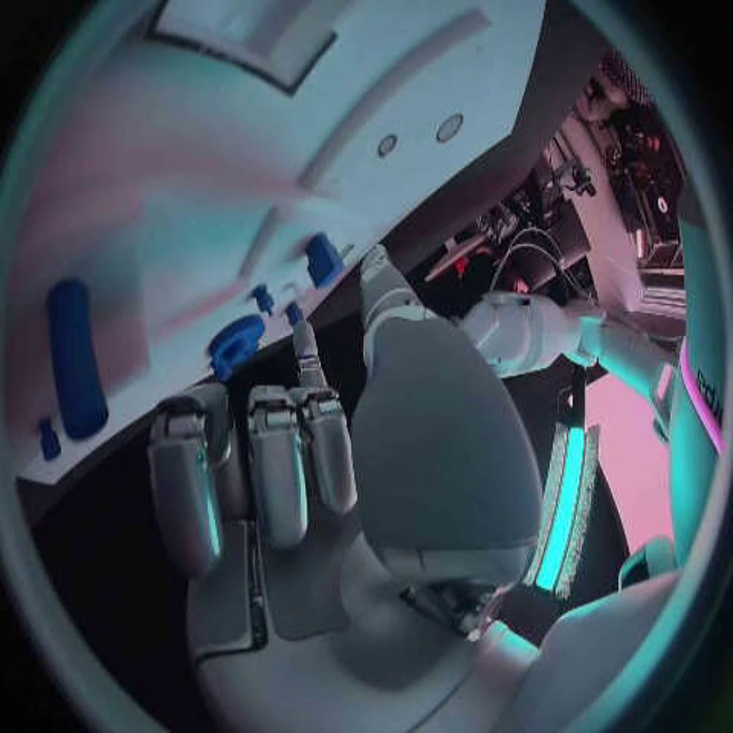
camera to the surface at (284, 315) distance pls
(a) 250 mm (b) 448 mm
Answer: (a) 250 mm
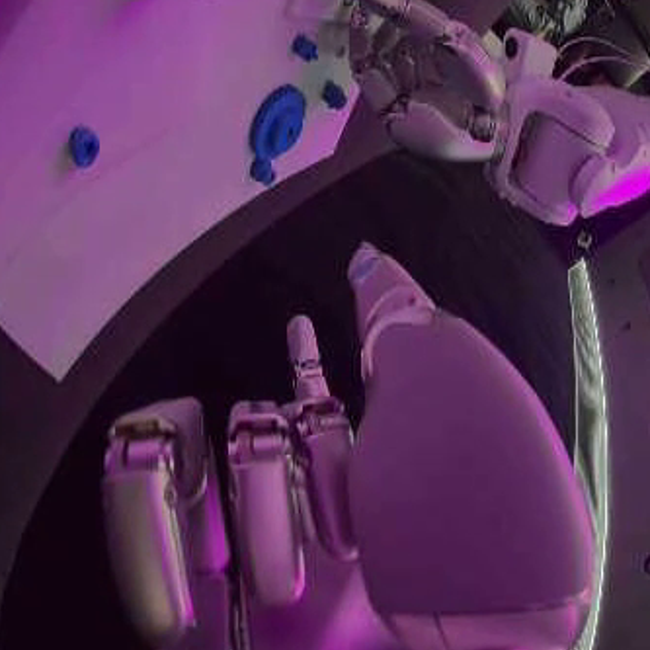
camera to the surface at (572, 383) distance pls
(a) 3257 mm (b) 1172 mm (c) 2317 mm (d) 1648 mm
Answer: (b) 1172 mm
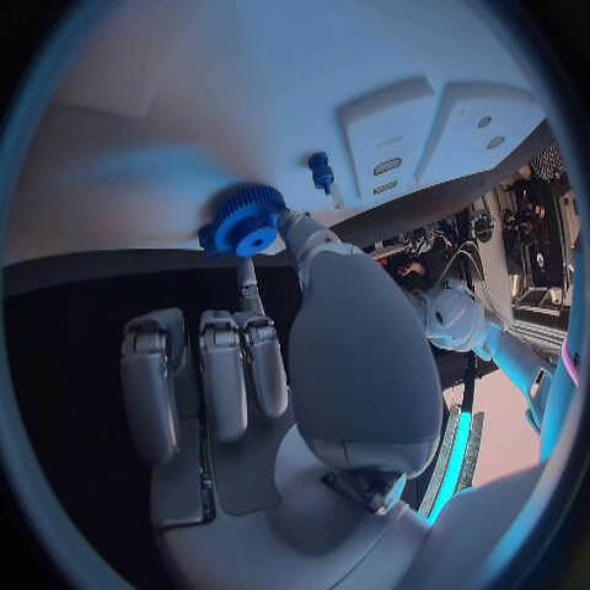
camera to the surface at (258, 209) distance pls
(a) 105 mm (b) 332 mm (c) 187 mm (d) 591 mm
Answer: (a) 105 mm
